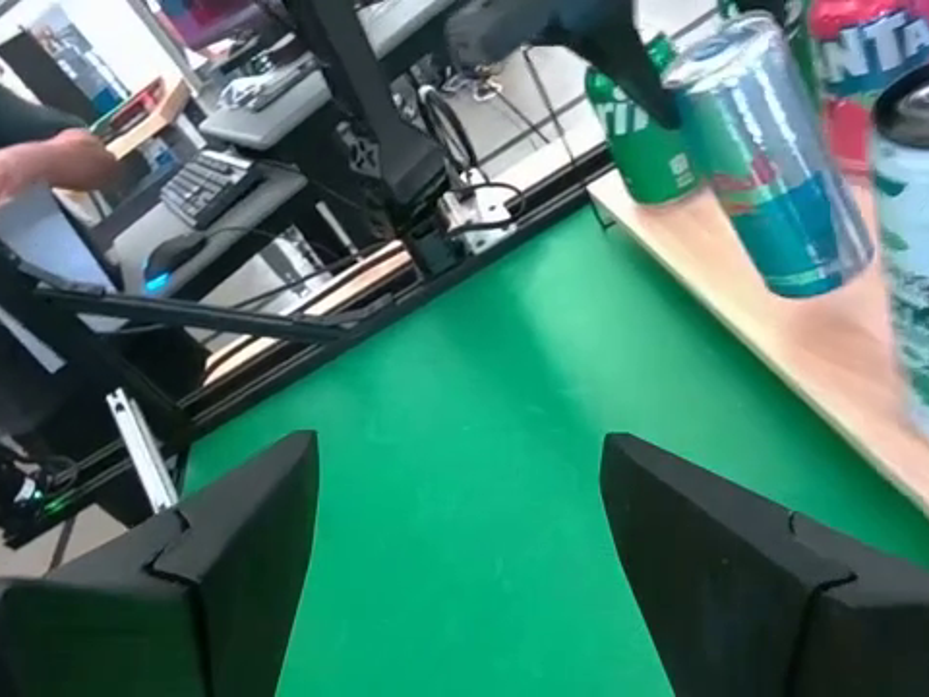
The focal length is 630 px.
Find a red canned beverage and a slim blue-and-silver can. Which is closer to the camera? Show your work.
Red canned beverage: at (875, 37), depth ≈ 33.5 cm
Slim blue-and-silver can: at (755, 146), depth ≈ 28.4 cm
Compare the depths: 28.4 < 33.5
Closer: slim blue-and-silver can
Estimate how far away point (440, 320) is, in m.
0.64
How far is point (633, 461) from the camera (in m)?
0.09
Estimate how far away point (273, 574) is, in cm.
8.3
